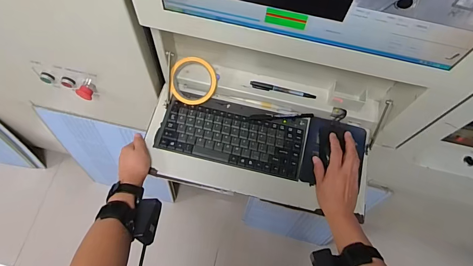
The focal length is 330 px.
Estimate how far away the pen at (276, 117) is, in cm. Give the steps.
Edges: (246, 117), (313, 116)
Physical size parallel to the image plane ≈ 14.2 cm
Size in pixels = sqrt((313 - 246)^2 + (117 - 116)^2) = 67 px
Distance from the camera = focal length * physical size / size in pixels = 330 * 14.2 / 67 = 69.9 cm
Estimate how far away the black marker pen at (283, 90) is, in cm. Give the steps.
Edges: (249, 83), (316, 97)
Physical size parallel to the image plane ≈ 14.2 cm
Size in pixels = sqrt((316 - 249)^2 + (97 - 83)^2) = 68 px
Distance from the camera = focal length * physical size / size in pixels = 330 * 14.2 / 68 = 68.9 cm
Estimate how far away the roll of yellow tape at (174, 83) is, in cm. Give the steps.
Edges: (169, 80), (217, 80)
Physical size parallel to the image plane ≈ 10.1 cm
Size in pixels = 217 - 169 = 48 px
Distance from the camera = focal length * physical size / size in pixels = 330 * 10.1 / 48 = 69.4 cm
